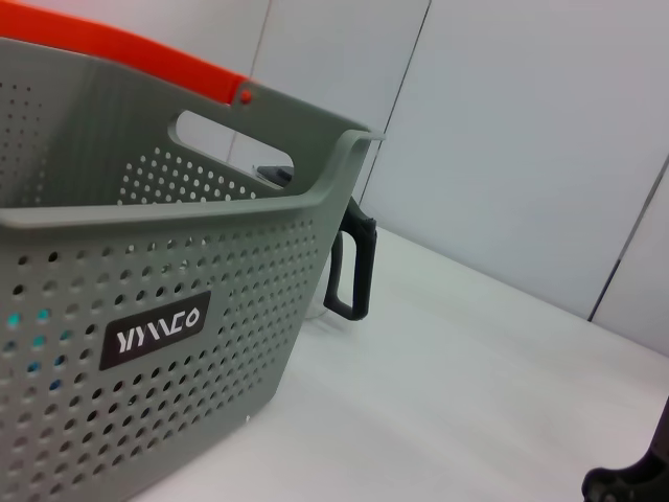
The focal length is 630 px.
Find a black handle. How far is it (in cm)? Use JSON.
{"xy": [361, 227], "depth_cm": 54.2}
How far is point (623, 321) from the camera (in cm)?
89.1
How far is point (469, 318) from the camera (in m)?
0.749
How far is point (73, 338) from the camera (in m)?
0.226
